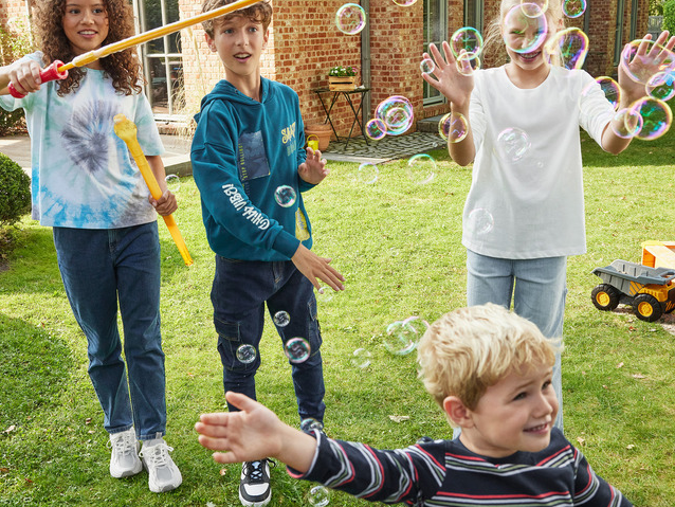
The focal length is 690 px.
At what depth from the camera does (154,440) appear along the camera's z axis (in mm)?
2867

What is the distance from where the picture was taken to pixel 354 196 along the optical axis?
731cm

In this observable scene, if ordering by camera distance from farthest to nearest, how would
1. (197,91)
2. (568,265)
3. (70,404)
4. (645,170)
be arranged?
(197,91) > (645,170) > (568,265) > (70,404)

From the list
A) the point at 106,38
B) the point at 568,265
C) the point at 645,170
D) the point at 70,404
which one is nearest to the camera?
the point at 106,38

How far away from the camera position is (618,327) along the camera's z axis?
4.27 metres

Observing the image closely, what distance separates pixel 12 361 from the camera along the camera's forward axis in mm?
3933

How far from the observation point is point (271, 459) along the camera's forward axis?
2.94 m

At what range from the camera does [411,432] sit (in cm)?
315

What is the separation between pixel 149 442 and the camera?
287 centimetres

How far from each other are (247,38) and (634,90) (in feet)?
4.19

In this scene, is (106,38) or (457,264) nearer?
(106,38)

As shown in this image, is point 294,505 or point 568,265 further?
point 568,265

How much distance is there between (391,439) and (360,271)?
7.19 ft

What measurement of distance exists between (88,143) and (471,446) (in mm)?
1840

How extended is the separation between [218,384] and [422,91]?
29.6 ft

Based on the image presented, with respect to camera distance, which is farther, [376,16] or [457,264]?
[376,16]

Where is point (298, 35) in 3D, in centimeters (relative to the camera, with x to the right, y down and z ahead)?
(-53, -298, 932)

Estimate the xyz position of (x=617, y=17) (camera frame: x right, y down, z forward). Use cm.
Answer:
(770, -650, 1910)

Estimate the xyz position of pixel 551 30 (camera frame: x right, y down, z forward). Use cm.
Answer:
(70, -73, 225)

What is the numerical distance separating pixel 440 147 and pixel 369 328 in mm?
6080

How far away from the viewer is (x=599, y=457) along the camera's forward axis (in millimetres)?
2970

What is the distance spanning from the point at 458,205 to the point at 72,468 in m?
4.76

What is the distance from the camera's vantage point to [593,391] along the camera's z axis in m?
3.52
